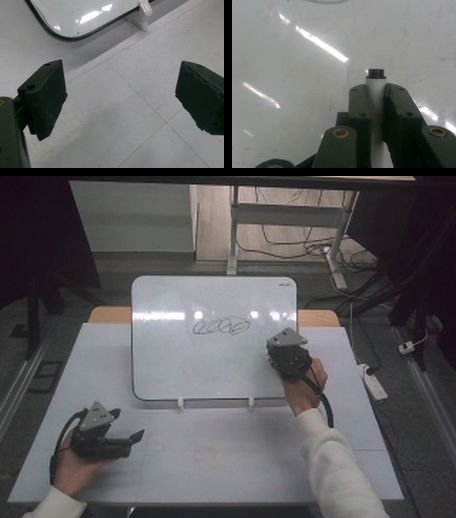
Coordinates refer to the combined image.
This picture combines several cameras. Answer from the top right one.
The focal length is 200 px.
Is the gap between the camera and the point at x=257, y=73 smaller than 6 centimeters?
no
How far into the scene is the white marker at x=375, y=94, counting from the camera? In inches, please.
It's about 3.8 inches away.
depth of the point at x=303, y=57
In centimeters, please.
Close to 13.5 centimeters.
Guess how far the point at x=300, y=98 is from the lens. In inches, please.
Around 5.2 inches.
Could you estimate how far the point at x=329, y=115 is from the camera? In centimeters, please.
The camera is 13.0 centimeters from the point at x=329, y=115.
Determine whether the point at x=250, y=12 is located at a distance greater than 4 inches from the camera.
yes
